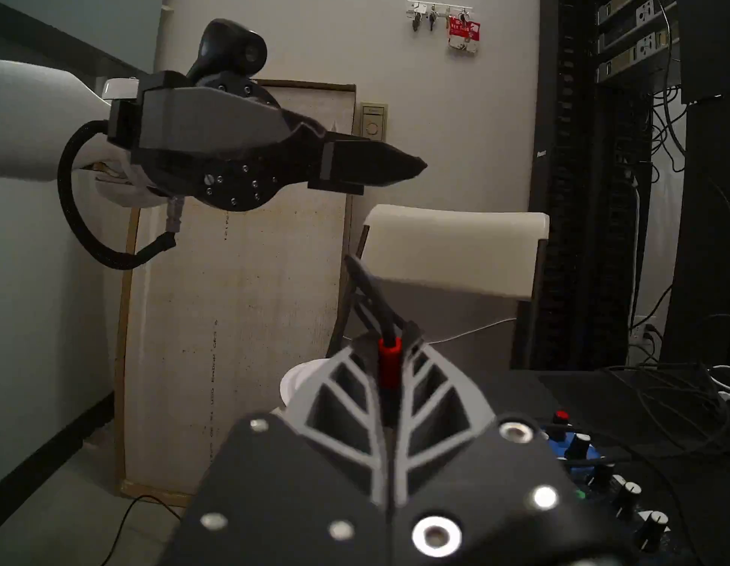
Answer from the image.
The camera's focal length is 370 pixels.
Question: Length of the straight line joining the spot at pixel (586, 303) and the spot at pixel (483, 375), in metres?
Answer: 0.835

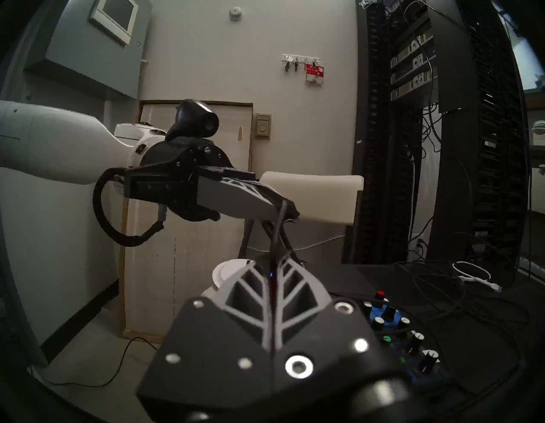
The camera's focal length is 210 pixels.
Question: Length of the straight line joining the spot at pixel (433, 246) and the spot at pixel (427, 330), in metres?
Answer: 0.435

